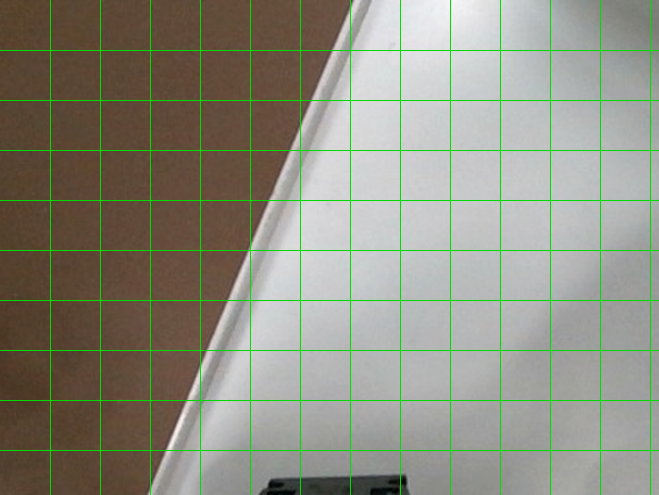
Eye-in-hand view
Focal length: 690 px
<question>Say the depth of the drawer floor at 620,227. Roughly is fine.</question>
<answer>163 mm</answer>
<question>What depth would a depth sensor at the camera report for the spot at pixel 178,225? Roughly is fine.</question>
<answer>316 mm</answer>
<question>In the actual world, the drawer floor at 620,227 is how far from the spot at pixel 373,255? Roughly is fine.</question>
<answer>61 mm</answer>
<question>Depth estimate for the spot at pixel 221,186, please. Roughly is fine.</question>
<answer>313 mm</answer>
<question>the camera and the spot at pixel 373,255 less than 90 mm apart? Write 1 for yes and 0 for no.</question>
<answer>0</answer>
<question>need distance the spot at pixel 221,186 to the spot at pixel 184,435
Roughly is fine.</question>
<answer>159 mm</answer>
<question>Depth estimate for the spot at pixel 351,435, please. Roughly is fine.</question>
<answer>168 mm</answer>
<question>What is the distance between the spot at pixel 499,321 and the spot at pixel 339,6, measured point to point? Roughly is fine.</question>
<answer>192 mm</answer>
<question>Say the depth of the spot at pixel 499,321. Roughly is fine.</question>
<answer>165 mm</answer>
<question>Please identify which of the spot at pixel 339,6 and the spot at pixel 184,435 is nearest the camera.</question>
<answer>the spot at pixel 184,435</answer>
